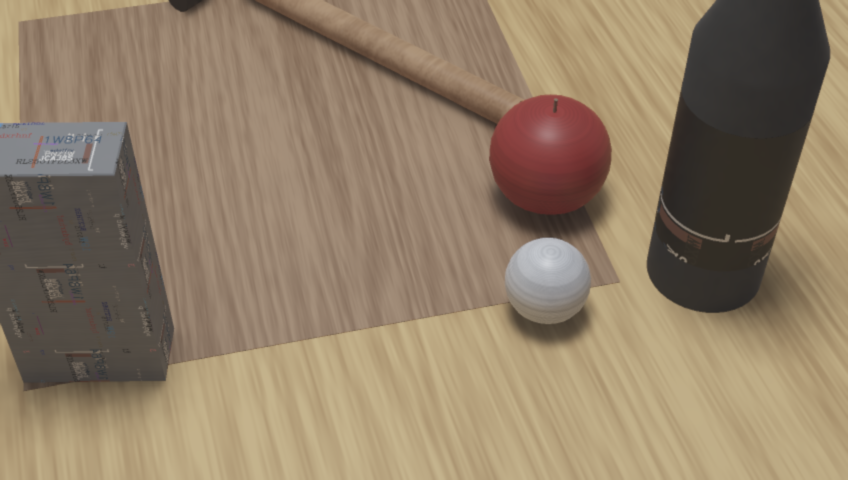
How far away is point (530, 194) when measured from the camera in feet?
2.620

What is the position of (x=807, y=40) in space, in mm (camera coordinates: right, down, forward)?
(203, -106, 638)

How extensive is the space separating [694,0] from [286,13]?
0.343 metres

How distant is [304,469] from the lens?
27.37 inches

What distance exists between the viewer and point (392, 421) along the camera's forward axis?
2.357 feet

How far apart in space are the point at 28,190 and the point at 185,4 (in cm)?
40.7

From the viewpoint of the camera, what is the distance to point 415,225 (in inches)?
32.71

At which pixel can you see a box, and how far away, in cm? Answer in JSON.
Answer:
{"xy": [79, 257], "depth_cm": 65.6}

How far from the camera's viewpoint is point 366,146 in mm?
887

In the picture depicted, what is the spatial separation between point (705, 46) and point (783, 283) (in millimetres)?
210

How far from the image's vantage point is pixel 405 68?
925 mm

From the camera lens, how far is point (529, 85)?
937 mm

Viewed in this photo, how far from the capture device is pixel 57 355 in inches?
28.24

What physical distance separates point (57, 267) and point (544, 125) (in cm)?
32.1

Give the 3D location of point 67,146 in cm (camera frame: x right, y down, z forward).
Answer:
(-18.5, -4.9, 62.6)

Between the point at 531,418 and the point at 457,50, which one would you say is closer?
the point at 531,418

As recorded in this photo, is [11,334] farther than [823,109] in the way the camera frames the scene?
No

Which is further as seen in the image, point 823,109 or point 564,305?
point 823,109
